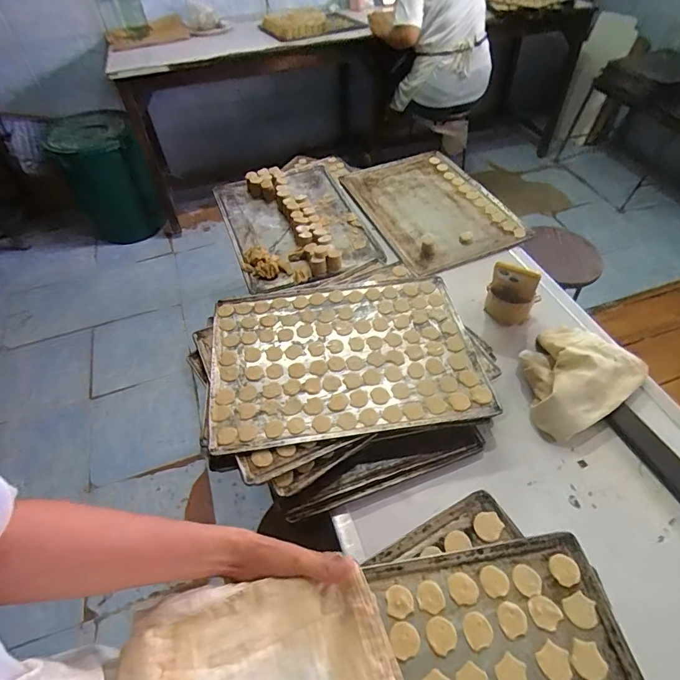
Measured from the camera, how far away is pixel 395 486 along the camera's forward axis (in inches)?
25.77

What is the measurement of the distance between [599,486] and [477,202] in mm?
762

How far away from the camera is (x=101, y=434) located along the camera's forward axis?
1.618 metres

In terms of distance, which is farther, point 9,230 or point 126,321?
point 9,230

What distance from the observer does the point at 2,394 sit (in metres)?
1.680

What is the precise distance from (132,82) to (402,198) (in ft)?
4.638

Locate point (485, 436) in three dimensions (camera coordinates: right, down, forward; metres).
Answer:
(0.241, 0.160, 0.709)

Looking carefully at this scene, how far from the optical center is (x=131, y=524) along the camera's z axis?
441 millimetres

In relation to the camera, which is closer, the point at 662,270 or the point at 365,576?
the point at 365,576

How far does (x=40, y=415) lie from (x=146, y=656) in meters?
1.550

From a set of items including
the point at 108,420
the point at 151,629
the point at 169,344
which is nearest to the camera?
the point at 151,629

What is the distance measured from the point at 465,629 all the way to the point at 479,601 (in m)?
0.031

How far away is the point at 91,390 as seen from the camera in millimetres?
1769

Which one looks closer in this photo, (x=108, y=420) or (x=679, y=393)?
(x=679, y=393)

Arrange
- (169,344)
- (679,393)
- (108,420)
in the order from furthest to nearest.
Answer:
(169,344)
(108,420)
(679,393)

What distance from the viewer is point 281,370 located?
74.2 centimetres

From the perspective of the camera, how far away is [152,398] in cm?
173.3

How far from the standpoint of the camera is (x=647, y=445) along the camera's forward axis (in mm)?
694

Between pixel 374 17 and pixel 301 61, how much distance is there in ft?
1.592

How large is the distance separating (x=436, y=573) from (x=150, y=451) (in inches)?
54.12

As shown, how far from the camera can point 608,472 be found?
66.8cm

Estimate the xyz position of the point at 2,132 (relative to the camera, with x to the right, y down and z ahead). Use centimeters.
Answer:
(-151.0, -93.0, 191.3)

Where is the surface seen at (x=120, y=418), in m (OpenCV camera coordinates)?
(-0.862, 0.309, 1.678)
